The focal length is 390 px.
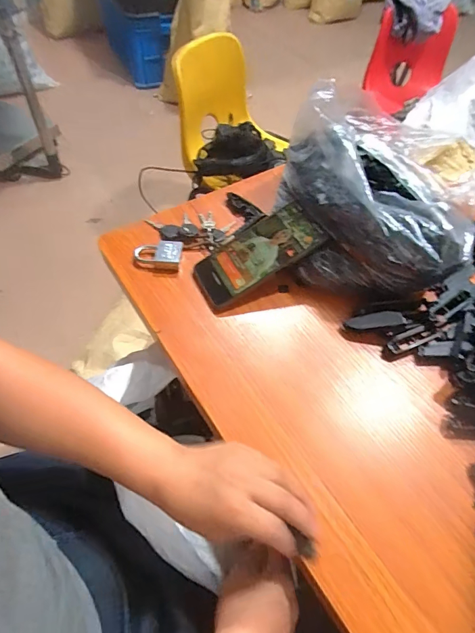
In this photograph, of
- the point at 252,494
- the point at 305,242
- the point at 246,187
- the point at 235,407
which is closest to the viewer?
the point at 252,494

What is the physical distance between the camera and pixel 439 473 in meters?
0.386

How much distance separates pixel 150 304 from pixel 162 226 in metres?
0.130

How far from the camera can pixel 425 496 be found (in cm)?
37.5

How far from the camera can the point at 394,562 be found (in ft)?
1.139

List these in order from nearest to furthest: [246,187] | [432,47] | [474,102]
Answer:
[246,187] < [474,102] < [432,47]

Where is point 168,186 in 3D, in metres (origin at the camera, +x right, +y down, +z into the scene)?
(-0.266, -0.505, 1.482)

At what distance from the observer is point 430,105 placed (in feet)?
4.339

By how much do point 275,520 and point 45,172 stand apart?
1.643 m

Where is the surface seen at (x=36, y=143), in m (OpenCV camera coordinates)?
(-0.769, -0.669, 1.487)

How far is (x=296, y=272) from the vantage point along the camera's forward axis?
47.3 centimetres

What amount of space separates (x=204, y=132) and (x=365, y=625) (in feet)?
3.715

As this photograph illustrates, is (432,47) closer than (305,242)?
No

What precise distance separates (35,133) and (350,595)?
1689 mm

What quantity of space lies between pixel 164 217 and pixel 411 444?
0.445m

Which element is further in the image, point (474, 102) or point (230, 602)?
point (474, 102)

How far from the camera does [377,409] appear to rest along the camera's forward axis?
42.2 centimetres

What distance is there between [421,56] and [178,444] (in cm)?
177.9

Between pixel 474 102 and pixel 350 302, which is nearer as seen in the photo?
pixel 350 302

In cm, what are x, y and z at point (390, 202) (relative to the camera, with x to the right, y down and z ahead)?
(19.5, -14.5, 47.3)

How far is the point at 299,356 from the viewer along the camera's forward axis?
1.480ft

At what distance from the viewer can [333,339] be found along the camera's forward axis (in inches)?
18.36

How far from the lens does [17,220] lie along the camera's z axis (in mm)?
1406
